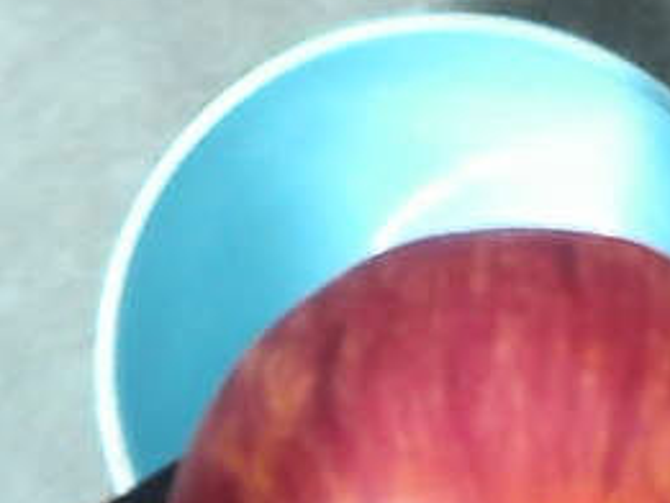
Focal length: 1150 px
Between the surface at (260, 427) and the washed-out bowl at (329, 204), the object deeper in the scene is the washed-out bowl at (329, 204).
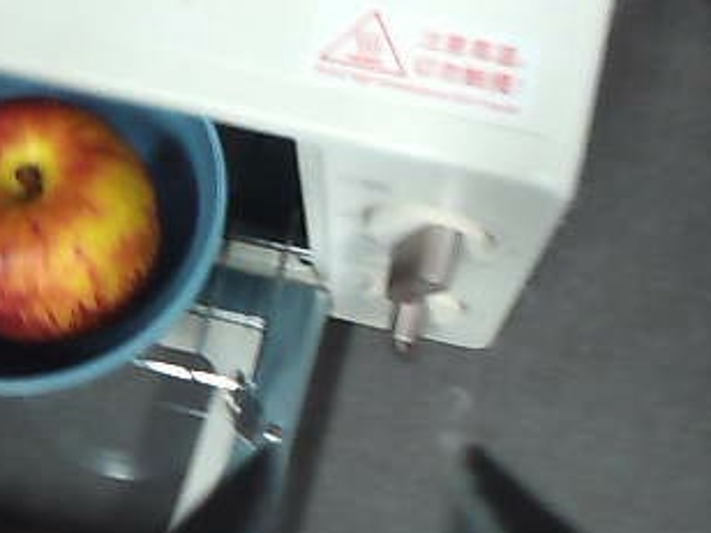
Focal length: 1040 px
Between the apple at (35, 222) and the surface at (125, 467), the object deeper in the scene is the surface at (125, 467).
